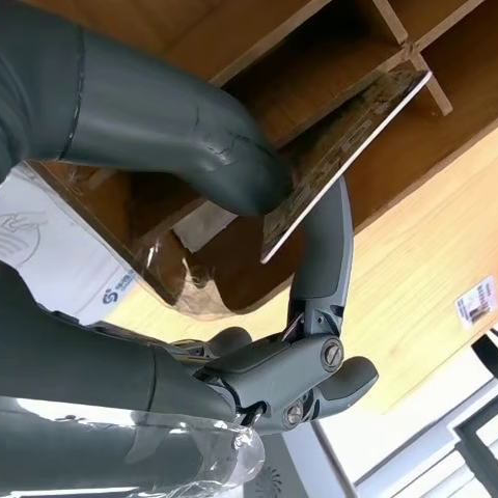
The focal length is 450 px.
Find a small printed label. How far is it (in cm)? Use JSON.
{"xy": [478, 303], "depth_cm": 54.1}
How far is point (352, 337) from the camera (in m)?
0.463
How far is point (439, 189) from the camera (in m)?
0.375
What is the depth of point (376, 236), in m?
0.378
